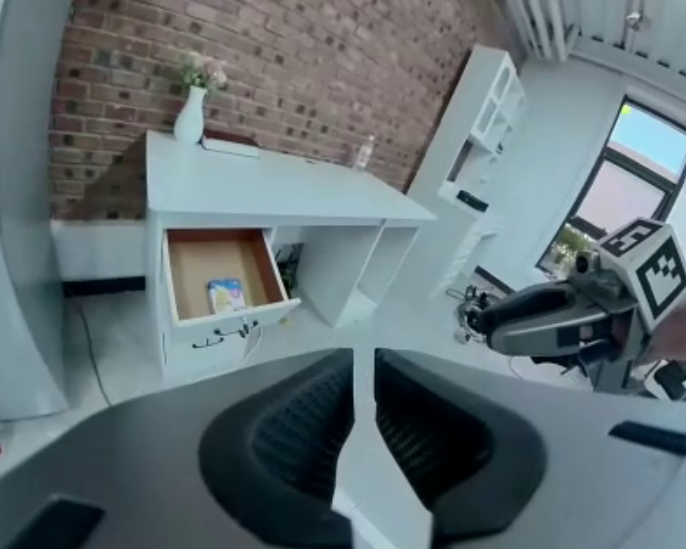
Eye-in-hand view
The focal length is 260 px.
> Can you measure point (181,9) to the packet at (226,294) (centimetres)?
Roughly 101.1 centimetres in a straight line.
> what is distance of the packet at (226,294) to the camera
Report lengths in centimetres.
It's roughly 76.0 centimetres from the lens.
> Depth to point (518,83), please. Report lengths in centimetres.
Its depth is about 161.4 centimetres.
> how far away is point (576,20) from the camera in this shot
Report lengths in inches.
Roughly 49.6 inches from the viewpoint.
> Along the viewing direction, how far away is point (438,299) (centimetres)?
Maybe 220.9 centimetres.
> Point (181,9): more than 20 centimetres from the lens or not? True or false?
True
